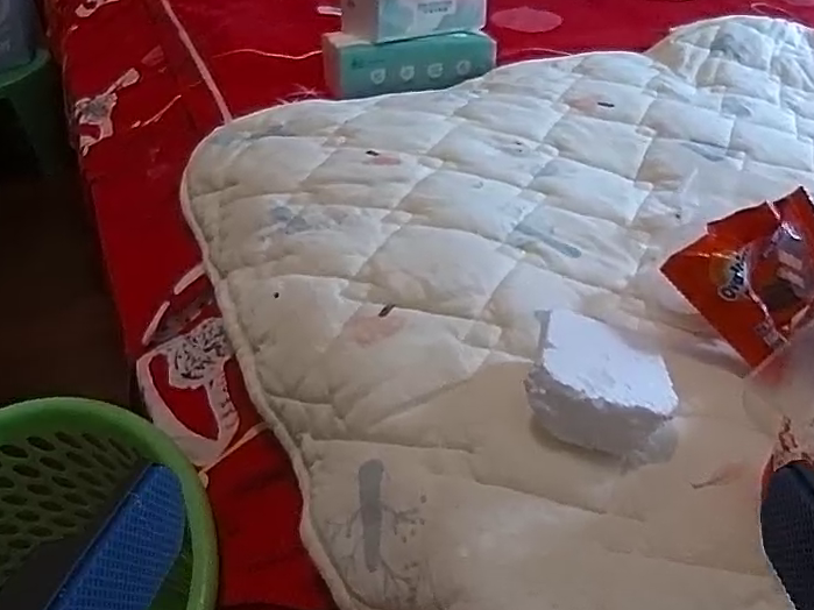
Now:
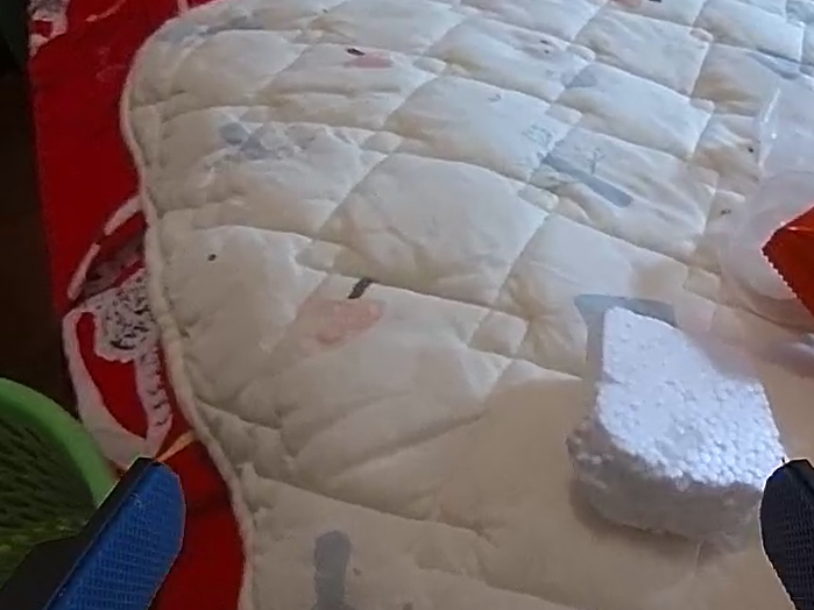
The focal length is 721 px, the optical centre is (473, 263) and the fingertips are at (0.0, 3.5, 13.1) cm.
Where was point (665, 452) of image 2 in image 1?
[586, 384]
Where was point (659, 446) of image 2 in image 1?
[583, 381]
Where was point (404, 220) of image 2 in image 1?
[413, 265]
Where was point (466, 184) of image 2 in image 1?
[457, 243]
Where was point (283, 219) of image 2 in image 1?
[328, 269]
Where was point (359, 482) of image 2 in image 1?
[387, 427]
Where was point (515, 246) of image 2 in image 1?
[493, 281]
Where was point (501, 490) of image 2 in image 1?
[482, 419]
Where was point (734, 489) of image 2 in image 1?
[636, 411]
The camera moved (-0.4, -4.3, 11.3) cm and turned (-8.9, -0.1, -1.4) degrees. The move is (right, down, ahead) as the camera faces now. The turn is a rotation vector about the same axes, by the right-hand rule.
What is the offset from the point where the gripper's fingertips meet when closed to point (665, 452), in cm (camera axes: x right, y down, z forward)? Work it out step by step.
Match in image 1: (586, 384)
Lens distortion: small
Without the rotation = (586, 384) rotated by (8.9, 0.1, 1.4) degrees = (584, 274)
Disparity in y = 274 - 452 = -178 px
Pixels from centre = 274 - 263 = 11 px
Depth = (focal length * move down - pixels from centre * move ahead) / disparity = (721 * (-4.3) - 11 * 11.3) / (-178) = (-3100.3 - 124.3) / (-178) = -3224.6 / (-178) = 18.1 cm
Right of the camera: about 5.1 cm
Down from the camera: about 5.0 cm
Offset = (right, down, depth) - fingertips = (5.1, 5.0, 18.1) - (0.0, 3.5, 13.1) = (5.1, 1.5, 5.0) cm
Between the fingers? no
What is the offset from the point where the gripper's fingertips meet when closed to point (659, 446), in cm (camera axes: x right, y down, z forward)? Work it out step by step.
Match in image 1: (583, 381)
Lens distortion: small
Without the rotation = (583, 381) rotated by (8.9, 0.1, 1.4) degrees = (581, 271)
Disparity in y = 271 - 446 = -175 px
Pixels from centre = 271 - 263 = 8 px
Depth = (focal length * move down - pixels from centre * move ahead) / disparity = (721 * (-4.3) - 8 * 11.3) / (-175) = (-3100.3 - 90.4) / (-175) = -3190.7 / (-175) = 18.2 cm
Right of the camera: about 4.9 cm
Down from the camera: about 4.8 cm
Offset = (right, down, depth) - fingertips = (4.9, 4.8, 18.2) - (0.0, 3.5, 13.1) = (4.9, 1.3, 5.1) cm
Between the fingers? no
